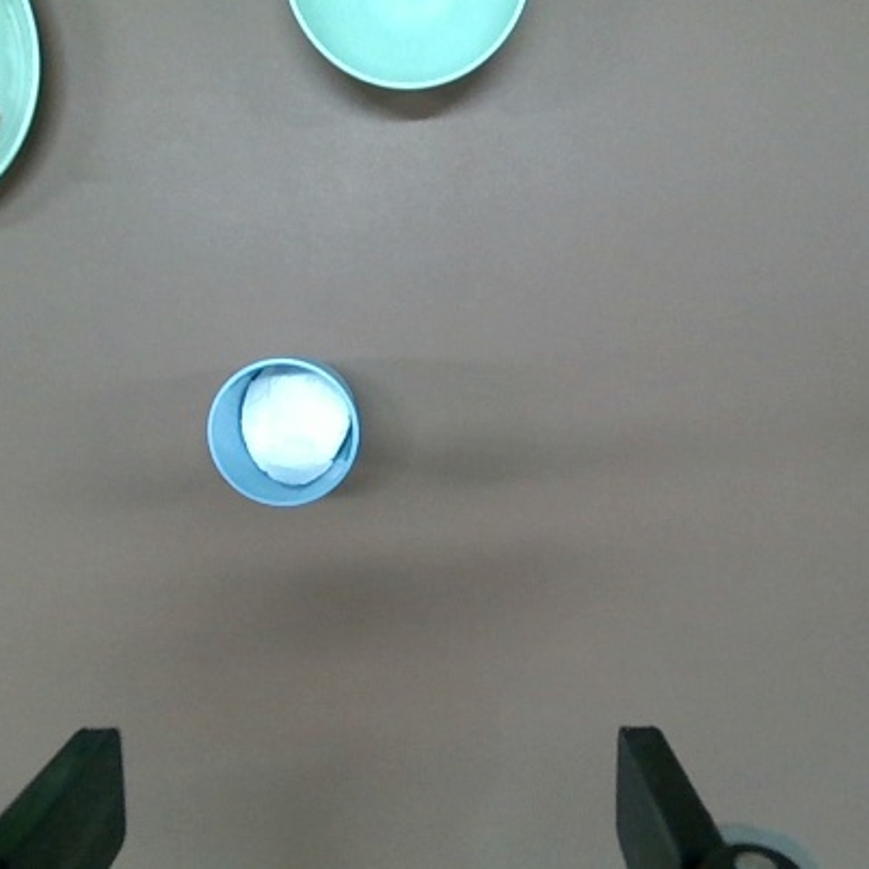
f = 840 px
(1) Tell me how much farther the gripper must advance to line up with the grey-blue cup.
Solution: 35.1 centimeters
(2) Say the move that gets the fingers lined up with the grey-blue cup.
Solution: 10.7 centimeters left, 1.2 centimeters up
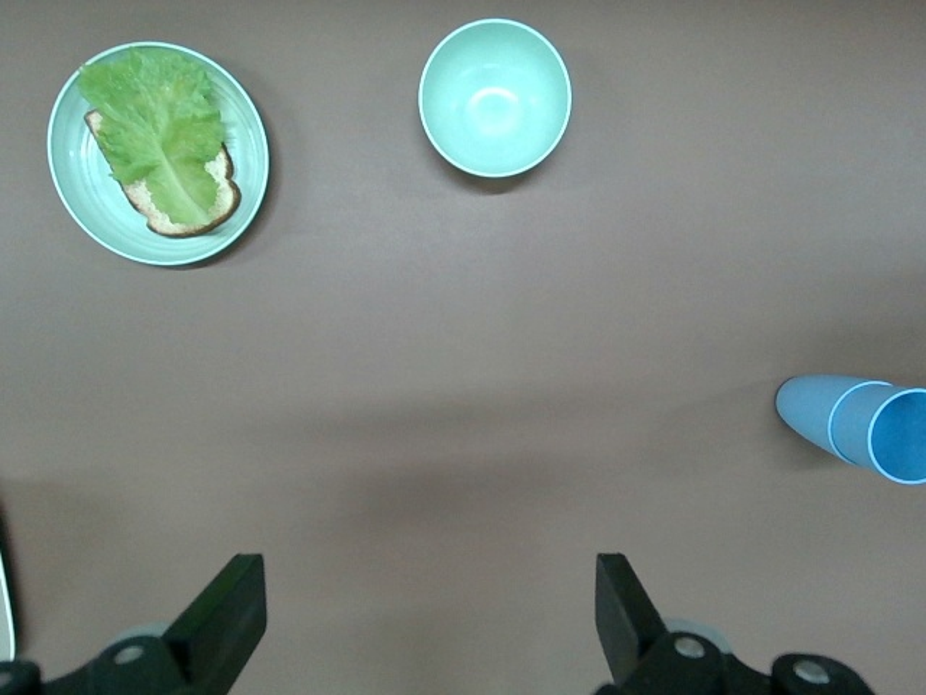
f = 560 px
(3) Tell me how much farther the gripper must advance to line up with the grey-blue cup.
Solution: 28.5 centimeters
